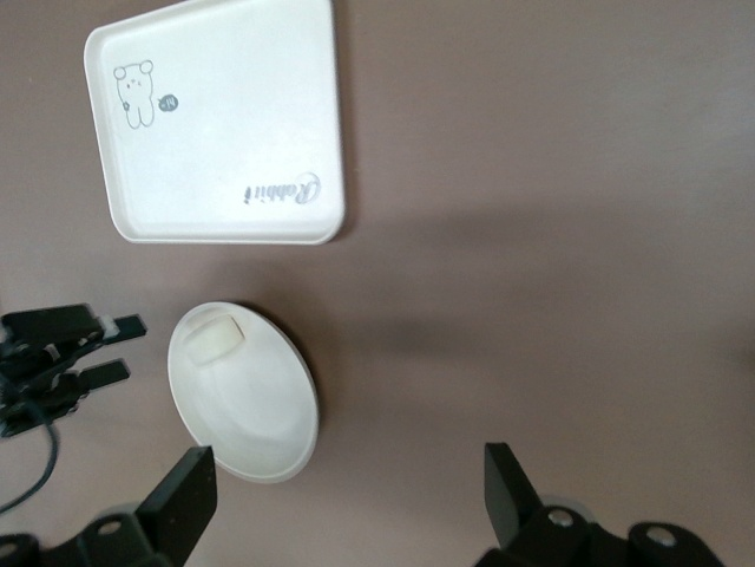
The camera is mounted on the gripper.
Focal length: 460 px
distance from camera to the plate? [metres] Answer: 0.50
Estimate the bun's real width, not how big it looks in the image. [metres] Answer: 0.04
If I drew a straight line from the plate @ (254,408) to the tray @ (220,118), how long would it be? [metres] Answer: 0.30
